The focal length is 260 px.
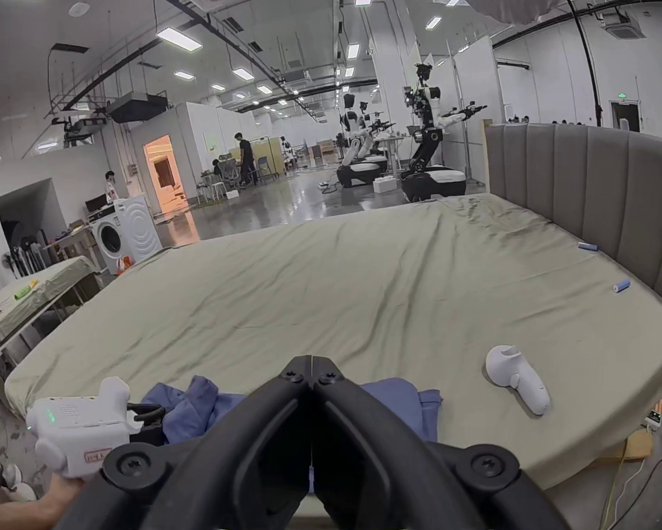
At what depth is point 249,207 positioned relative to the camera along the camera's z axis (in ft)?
14.408

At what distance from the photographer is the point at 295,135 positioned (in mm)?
7058

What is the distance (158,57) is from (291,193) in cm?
652.7

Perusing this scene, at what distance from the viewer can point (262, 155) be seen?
22.570 ft

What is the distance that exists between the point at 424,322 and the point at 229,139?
8.452 metres

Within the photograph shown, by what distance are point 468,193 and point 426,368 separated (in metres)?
2.994

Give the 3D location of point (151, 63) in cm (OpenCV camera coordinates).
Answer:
(-547.1, -625.8, 492.4)

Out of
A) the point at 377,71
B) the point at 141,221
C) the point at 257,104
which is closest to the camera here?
the point at 141,221

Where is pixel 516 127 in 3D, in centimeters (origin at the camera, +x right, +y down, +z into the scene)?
(76.4, -53.8, 76.6)

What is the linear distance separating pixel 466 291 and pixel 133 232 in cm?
320.4

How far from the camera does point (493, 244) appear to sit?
2.195 ft

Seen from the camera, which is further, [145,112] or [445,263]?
[145,112]

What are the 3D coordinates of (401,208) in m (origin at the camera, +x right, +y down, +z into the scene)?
(0.332, -0.260, 1.151)

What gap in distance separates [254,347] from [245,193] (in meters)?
6.298

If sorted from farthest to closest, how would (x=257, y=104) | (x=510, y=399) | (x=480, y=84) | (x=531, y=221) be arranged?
(x=257, y=104), (x=480, y=84), (x=531, y=221), (x=510, y=399)

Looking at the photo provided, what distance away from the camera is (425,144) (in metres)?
2.421

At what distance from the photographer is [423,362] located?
0.388 meters

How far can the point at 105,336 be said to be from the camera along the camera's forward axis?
1.826 ft

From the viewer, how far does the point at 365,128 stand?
367.4cm

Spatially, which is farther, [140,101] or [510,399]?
[140,101]

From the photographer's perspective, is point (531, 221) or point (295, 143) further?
point (295, 143)

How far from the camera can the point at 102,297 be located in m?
0.837

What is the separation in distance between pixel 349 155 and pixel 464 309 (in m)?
4.011
